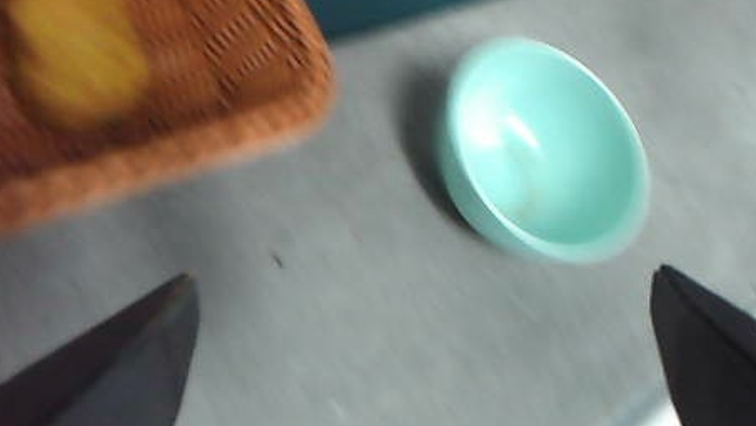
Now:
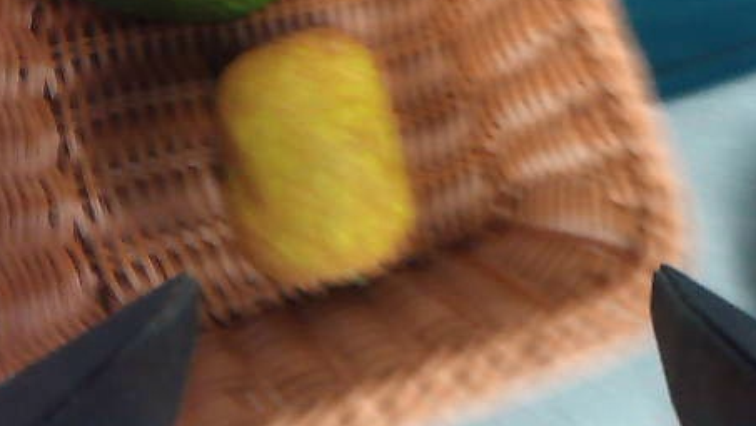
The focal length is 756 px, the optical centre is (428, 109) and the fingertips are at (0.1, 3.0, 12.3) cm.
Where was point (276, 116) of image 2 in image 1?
[49, 10]
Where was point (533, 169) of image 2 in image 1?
[243, 64]
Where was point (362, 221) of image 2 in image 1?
[115, 74]
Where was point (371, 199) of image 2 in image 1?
[121, 61]
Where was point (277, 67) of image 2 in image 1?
out of view
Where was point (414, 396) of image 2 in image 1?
[148, 156]
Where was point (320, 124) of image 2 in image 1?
[81, 13]
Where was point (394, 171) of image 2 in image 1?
[136, 45]
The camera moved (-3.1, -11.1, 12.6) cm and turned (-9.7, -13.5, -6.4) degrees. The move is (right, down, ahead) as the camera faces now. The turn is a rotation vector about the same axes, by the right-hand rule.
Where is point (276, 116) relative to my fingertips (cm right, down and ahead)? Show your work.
In image 1: (49, 10)
Lens distortion: small
With the camera's turn undone = (49, 10) rotated by (9.7, 13.5, 6.4) degrees = (261, -142)
Shift in y = -142 - 116 = -258 px
Pixels from centre = -142 - 109 = -251 px
Depth = (focal length · move down - pixels from centre · move ahead) / shift = (756 · (-11.1) - (-251) · 12.6) / (-258) = (-8391.6 - (-3162.6)) / (-258) = -5229 / (-258) = 20.3 cm
Right of the camera = (x - centre x) · depth / focal length = (276 - 428) · 20.3 / 756 = -4.1 cm
Down from the camera = (y - centre y) · depth / focal length = (116 - 109) · 20.3 / 756 = 0.2 cm
From the fingertips = (right, down, depth) - fingertips = (-4.1, 0.2, 20.3) - (0.1, 3.0, 12.3) = (-4.2, -2.8, 8.0) cm
If I closed now, would that point be between the fingertips? no
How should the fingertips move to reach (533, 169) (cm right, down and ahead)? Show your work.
In image 1: (243, 64)
Lens distortion: small
With the camera's turn undone = (243, 64) rotated by (9.7, 13.5, 6.4) degrees = (436, -75)
Shift in y = -75 - 169 = -244 px
Pixels from centre = -75 - 109 = -184 px
Depth = (focal length · move down - pixels from centre · move ahead) / shift = (756 · (-11.1) - (-184) · 12.6) / (-244) = (-8391.6 - (-2318.4)) / (-244) = -6073.2 / (-244) = 24.9 cm
Right of the camera = (x - centre x) · depth / focal length = (533 - 428) · 24.9 / 756 = 3.5 cm
Down from the camera = (y - centre y) · depth / focal length = (169 - 109) · 24.9 / 756 = 2.0 cm
From the fingertips = (right, down, depth) - fingertips = (3.5, 2.0, 24.9) - (0.1, 3.0, 12.3) = (3.4, -1.0, 12.6) cm
If I closed now, would that point be between the fingertips? no
